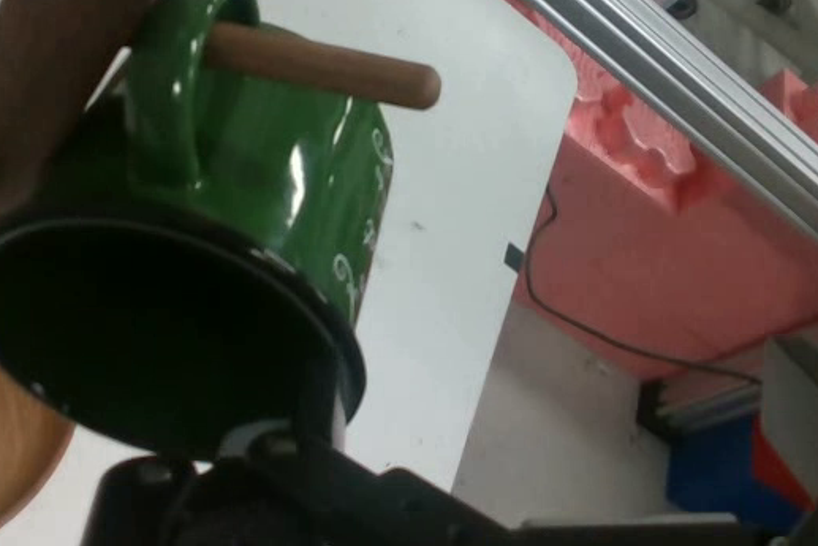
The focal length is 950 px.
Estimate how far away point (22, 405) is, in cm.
41.0
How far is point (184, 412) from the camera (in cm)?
23.9
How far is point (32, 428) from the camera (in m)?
0.408
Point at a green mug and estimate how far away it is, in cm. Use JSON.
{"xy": [182, 265], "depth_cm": 25.6}
